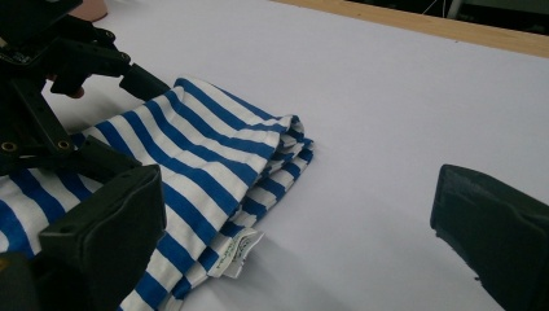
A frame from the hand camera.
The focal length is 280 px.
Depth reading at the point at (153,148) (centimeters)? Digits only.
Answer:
20.3
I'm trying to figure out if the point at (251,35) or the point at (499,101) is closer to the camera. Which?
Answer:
point at (499,101)
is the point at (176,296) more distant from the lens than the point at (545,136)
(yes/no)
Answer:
no
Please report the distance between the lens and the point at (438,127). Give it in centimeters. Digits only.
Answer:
20.3
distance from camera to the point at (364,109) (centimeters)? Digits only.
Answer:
22.5
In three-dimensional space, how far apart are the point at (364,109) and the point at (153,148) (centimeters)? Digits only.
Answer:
16.4
